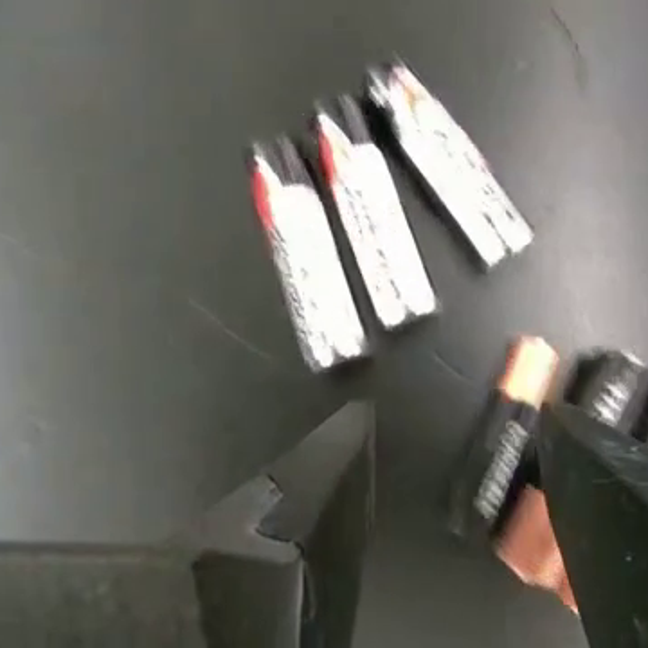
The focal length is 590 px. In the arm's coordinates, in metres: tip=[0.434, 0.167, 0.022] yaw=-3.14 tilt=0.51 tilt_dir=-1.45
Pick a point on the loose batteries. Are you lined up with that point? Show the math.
Loose batteries: pixel (375, 215)
Going straight down, the gripper lands at: (450, 425)
Error right in the image ~ -0.016 m
Error up in the image ~ 0.046 m
Image right, in the arm's axes = (cos(yaw), sin(yaw)) = (cos(-3.14), sin(-3.14)) = (-1.000, -0.002)
Image up, in the arm's axes = (-sin(yaw), cos(yaw)) = (0.002, -1.000)
Move = error right * image right + error up * image up = -0.016 * (-1.000, -0.002) + 0.046 * (0.002, -1.000) = (0.016, -0.046) m
Target = tip + move = (0.434, 0.167) + (0.016, -0.046) = (0.450, 0.121) m
Length of the move = sqrt(0.016**2 + (-0.046)**2) = 0.049 m
Lined up (within 0.02 m)? 0.049 >= 0.02, so no
